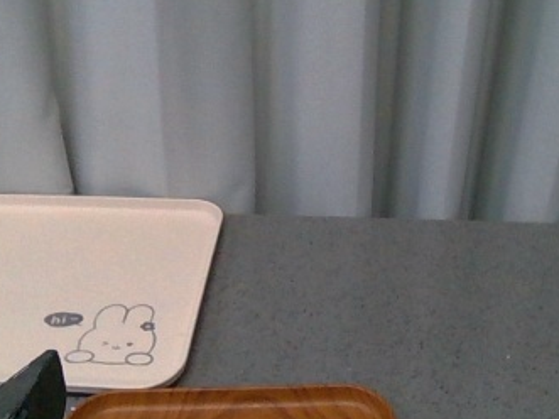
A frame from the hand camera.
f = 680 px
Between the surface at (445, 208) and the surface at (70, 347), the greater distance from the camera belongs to the surface at (445, 208).
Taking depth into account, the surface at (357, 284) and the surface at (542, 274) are 17.2 cm apart.
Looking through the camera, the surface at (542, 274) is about 61.6 cm away.
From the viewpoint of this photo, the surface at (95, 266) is 62.3 cm away.
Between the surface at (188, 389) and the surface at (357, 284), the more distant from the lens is the surface at (357, 284).
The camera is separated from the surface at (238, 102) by 65.0 cm.
